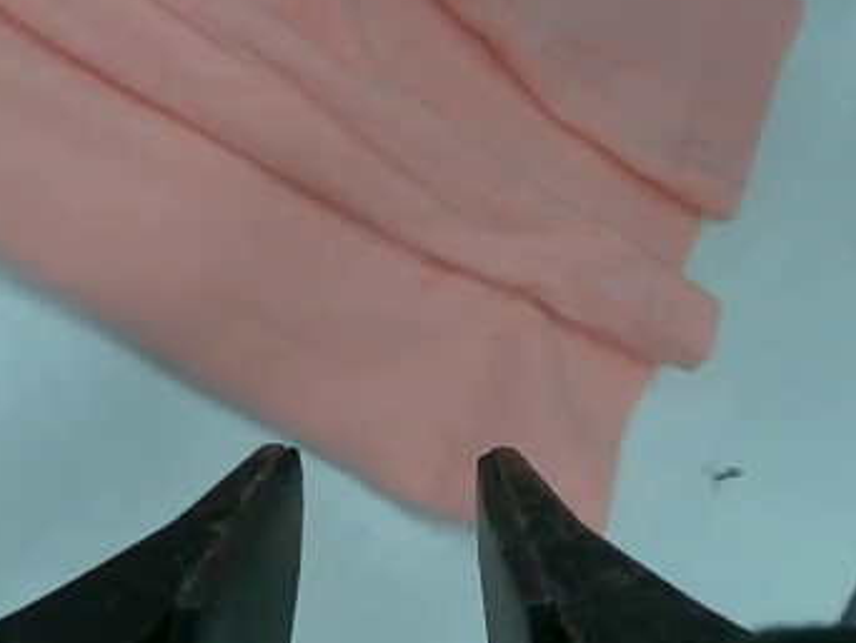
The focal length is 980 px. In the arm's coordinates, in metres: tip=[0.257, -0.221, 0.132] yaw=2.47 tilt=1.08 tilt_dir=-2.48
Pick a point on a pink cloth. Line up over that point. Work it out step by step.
Pink cloth: pixel (301, 51)
Spot straight below the gripper: (219, 476)
Gap right in the picture ≈ 0.016 m
Gap up in the picture ≈ 0.115 m
Picture right, in the arm's axes = (cos(yaw), sin(yaw)) = (cos(2.47), sin(2.47)) = (-0.783, 0.622)
Picture up, in the arm's axes = (-sin(yaw), cos(yaw)) = (-0.622, -0.783)
Move = gap right × picture right + gap up × picture up = 0.016 × (-0.783, 0.622) + 0.115 × (-0.622, -0.783) = (-0.084, -0.080) m
Goal = tip + move = (0.257, -0.221) + (-0.084, -0.080) = (0.173, -0.301) m
Length of the move = √((-0.084)² + (-0.080)²) = 0.116 m
Already lined up (within 0.02 m)? 0.116 ≥ 0.02, so no
